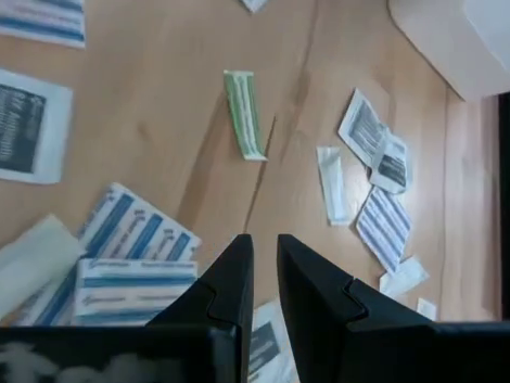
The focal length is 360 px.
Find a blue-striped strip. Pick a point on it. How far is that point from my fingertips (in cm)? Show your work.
Where the fingertips would meet: at (274, 254), depth: about 10.9 cm
Blue-striped strip: at (136, 253), depth: about 17.3 cm
Ahead = object depth - fingertip depth = 17.3 - 10.9 = 6.4 cm
Right of the fingertips: about -6.1 cm
Down from the fingertips: about 1.0 cm
Straight-line distance = sqrt(ahead^2 + right^2 + down^2) = sqrt(6.4^2 + (-6.1)^2 + 1.0^2) = 8.9 cm
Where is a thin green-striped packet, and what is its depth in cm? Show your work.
Location: (237, 77)
Edges: (238, 71), (251, 160)
Apparent size = sqrt((251 - 238)^2 + (160 - 71)^2) = 90 px
Actual size: about 6.0 cm
Depth = focal length * actual size / apparent size = 360 * 6.0 / 90 = 24.0 cm
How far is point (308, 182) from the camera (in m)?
0.25
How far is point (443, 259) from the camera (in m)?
0.34
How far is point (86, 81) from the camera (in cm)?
17.4
